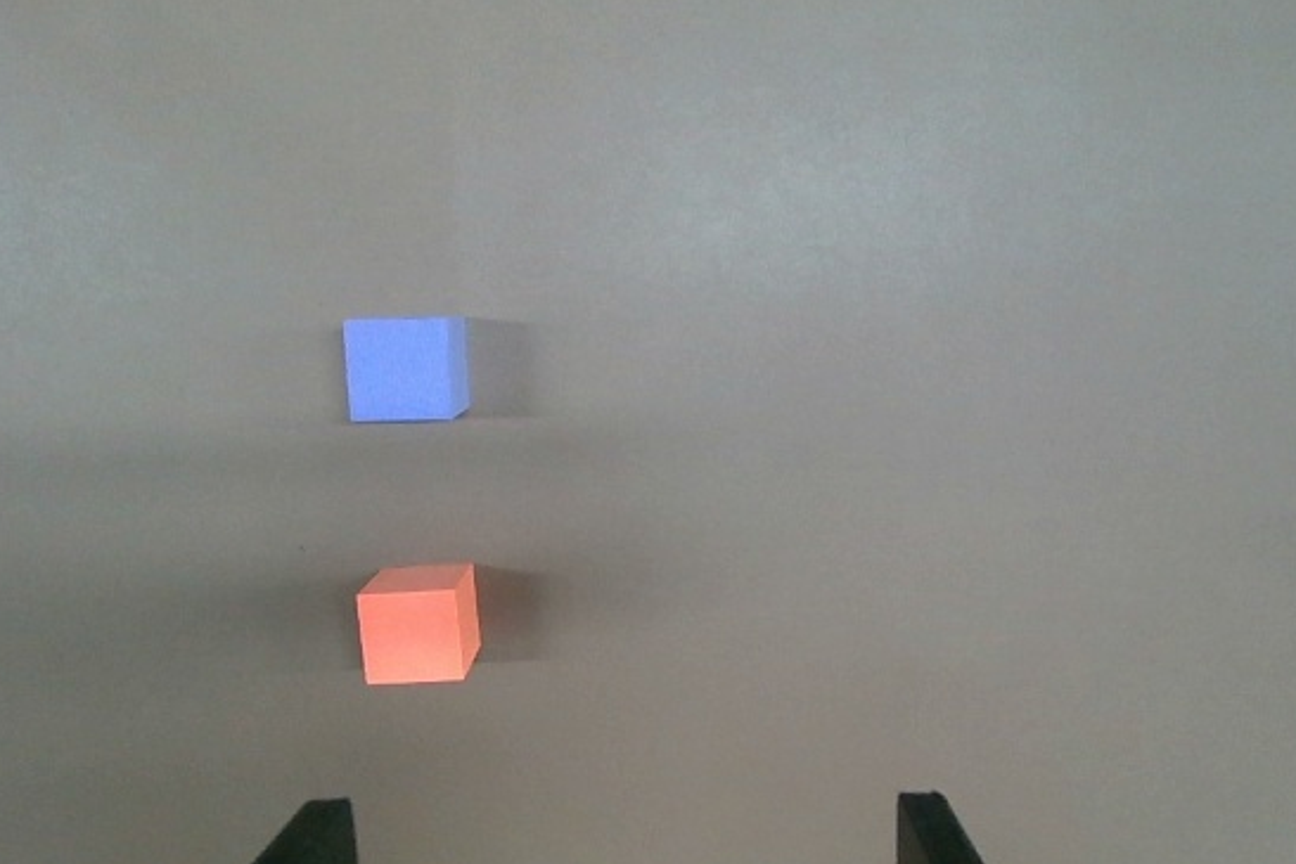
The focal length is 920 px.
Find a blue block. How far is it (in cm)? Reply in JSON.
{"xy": [406, 365], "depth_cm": 54.0}
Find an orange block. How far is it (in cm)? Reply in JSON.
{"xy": [415, 614], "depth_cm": 57.0}
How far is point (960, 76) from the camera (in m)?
0.571
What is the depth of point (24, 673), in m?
0.628
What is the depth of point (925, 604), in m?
0.642
